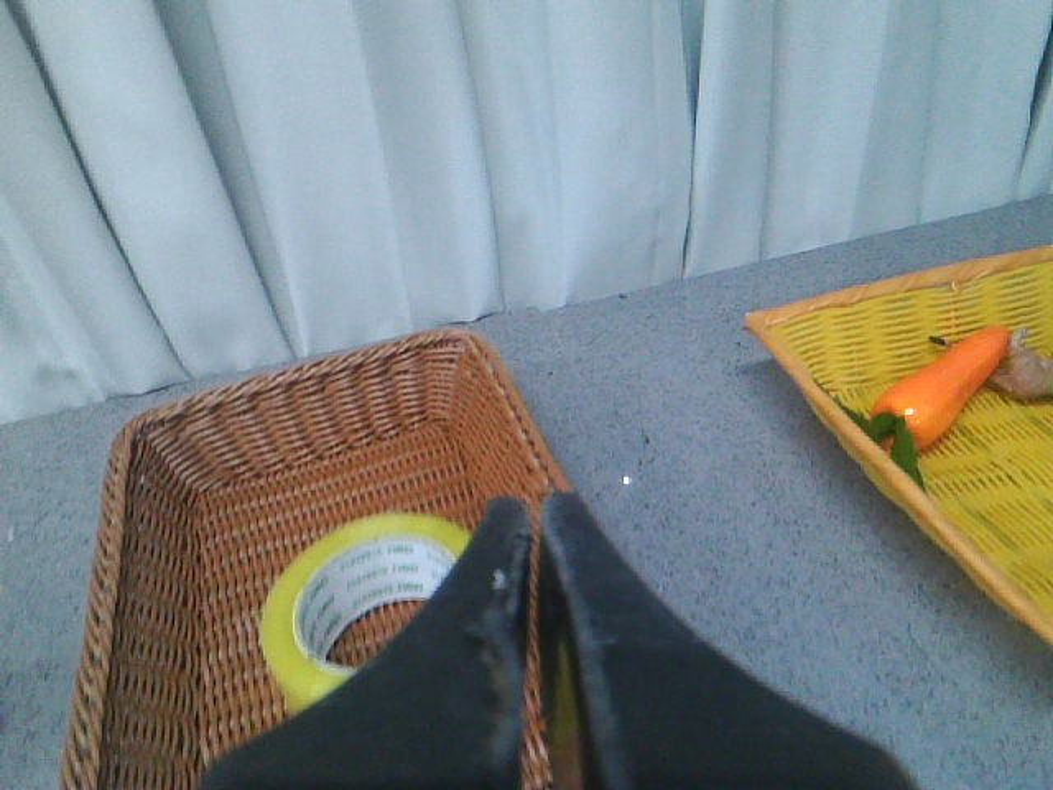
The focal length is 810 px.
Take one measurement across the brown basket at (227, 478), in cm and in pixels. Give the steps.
Actual span ≈ 27.8 cm
Edges: (79, 668), (492, 352)
Span in pixels = √((492 − 79)² + (668 − 352)²) = 520 px
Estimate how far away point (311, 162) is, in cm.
57.1
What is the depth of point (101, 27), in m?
0.49
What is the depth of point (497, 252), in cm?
67.3
